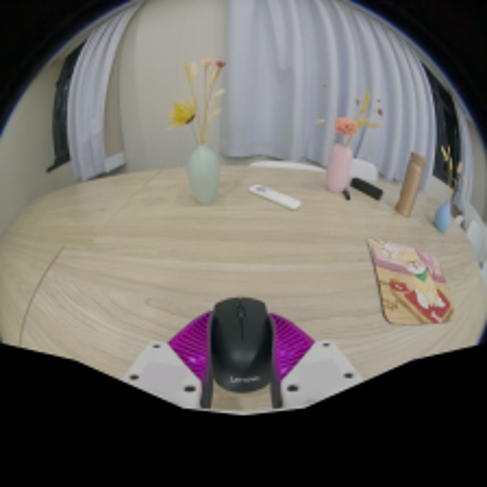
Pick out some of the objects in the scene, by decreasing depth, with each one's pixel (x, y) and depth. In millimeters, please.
white chair: [361, 168]; 988 mm
black elongated object: [361, 185]; 541 mm
white remote control: [259, 190]; 477 mm
pink vase: [340, 159]; 443 mm
light green vase: [203, 170]; 366 mm
pink flower: [346, 127]; 363 mm
yellow flower: [183, 111]; 291 mm

